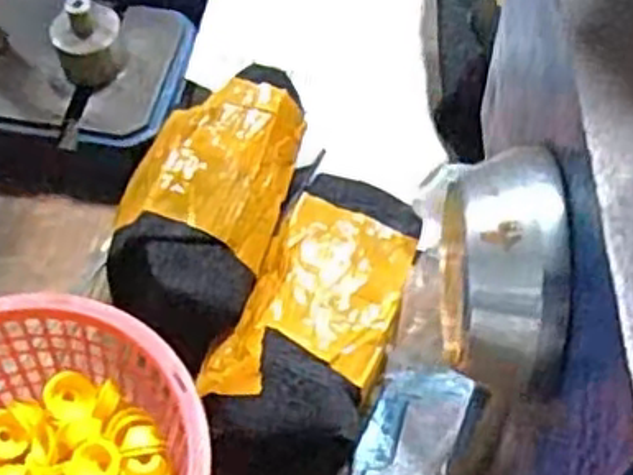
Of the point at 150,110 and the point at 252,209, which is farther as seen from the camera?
the point at 150,110

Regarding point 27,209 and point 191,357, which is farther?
point 27,209

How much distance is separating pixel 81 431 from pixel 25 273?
0.525 feet

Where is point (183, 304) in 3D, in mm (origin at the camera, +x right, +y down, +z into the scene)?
(-70, 35, 480)

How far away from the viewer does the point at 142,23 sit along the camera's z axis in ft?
2.01

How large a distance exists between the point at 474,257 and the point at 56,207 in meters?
0.46

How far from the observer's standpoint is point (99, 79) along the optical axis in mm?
585

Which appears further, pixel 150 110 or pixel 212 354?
pixel 150 110

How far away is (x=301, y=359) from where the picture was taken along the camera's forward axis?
17.63 inches

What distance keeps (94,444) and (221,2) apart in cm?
33.4

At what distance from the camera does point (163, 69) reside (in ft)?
1.97

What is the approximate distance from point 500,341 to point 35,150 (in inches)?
18.94

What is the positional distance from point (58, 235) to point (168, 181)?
0.13 m

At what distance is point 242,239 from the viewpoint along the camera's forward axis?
1.610 ft

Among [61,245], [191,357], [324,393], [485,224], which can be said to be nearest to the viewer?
[485,224]

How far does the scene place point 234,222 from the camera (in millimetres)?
486

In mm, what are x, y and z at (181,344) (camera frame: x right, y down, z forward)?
(-72, 57, 485)

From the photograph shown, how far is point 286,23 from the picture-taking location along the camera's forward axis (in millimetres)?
670

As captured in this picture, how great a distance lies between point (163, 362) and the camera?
0.42 meters

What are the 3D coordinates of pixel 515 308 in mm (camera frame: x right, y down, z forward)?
(34, 12, 160)

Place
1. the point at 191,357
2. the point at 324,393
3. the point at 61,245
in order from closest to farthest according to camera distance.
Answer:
the point at 324,393
the point at 191,357
the point at 61,245

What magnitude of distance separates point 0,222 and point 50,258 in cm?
4.2

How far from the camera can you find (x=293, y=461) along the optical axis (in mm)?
488
